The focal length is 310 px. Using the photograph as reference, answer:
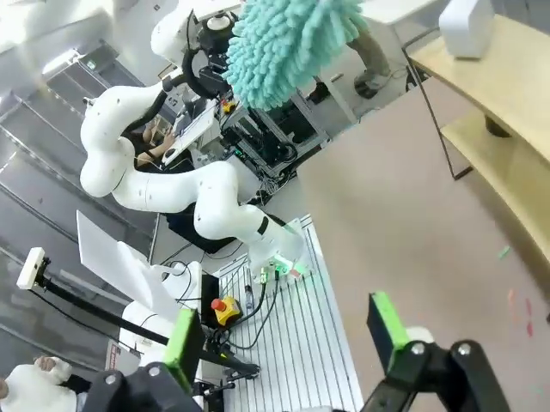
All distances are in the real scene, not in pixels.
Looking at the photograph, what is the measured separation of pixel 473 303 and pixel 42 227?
327.0 centimetres

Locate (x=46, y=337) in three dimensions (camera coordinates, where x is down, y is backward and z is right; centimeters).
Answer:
(104.3, -192.3, -190.2)

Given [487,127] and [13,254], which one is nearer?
[487,127]

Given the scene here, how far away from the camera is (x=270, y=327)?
3.053 feet

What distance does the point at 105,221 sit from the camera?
10.489ft

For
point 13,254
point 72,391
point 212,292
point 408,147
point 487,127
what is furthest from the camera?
point 13,254

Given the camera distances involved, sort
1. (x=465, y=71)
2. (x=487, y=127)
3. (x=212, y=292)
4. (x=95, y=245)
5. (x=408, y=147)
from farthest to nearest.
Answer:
(x=212, y=292) > (x=95, y=245) > (x=408, y=147) > (x=487, y=127) > (x=465, y=71)

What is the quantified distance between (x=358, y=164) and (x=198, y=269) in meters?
0.698

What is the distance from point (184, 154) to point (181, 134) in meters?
0.206

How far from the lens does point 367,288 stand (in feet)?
2.120

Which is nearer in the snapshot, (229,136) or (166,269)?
(166,269)

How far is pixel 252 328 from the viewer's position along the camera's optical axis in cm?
96.6

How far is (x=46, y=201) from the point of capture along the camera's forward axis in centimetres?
254.6

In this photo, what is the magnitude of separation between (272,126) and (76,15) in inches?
104.71

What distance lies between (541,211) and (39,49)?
12.982 feet

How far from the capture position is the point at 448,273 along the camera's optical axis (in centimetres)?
54.5

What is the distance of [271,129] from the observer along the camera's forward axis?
7.961ft

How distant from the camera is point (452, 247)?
0.566 m

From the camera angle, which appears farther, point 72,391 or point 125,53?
point 125,53

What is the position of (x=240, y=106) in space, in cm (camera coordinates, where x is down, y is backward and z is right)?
(-74.2, -206.2, -24.6)

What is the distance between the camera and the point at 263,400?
0.788 m

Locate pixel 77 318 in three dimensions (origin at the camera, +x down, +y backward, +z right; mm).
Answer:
(959, -2297, -1794)

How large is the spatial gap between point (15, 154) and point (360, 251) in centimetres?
335.5
